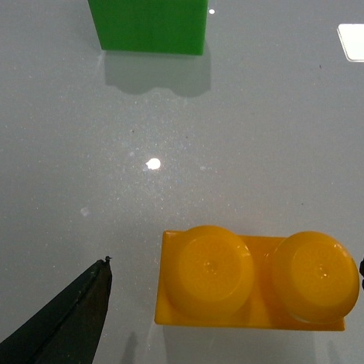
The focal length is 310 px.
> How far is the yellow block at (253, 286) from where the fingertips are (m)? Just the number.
0.013
